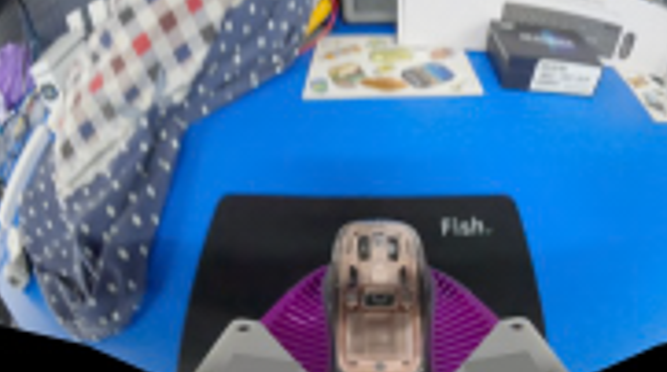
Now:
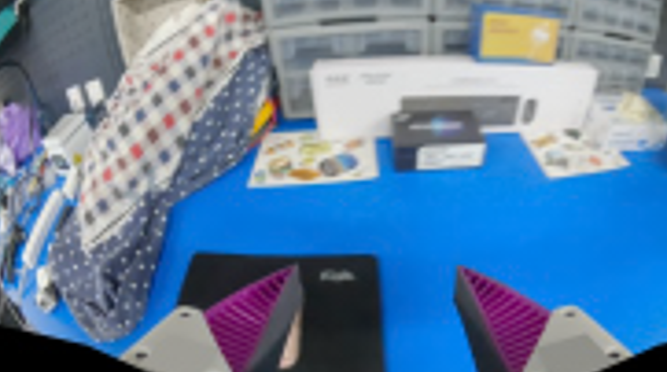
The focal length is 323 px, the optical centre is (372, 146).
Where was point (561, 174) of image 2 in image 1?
[662, 120]
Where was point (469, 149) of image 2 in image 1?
[587, 71]
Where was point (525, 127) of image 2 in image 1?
[621, 62]
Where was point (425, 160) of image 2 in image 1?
[540, 77]
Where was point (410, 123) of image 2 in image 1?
[518, 32]
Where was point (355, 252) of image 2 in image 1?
[477, 191]
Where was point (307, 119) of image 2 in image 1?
[376, 23]
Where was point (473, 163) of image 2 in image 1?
[586, 91]
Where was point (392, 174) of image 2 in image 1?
[498, 91]
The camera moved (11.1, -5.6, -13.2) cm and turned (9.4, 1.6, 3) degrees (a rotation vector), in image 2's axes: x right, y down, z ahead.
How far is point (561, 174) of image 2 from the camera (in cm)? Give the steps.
Match in image 1: (662, 120)
Lens distortion: too large to triangulate
Estimated depth ~ 48.1 cm
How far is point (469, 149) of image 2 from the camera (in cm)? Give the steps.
Match in image 1: (587, 71)
Lens distortion: too large to triangulate
Estimated depth ~ 48.9 cm
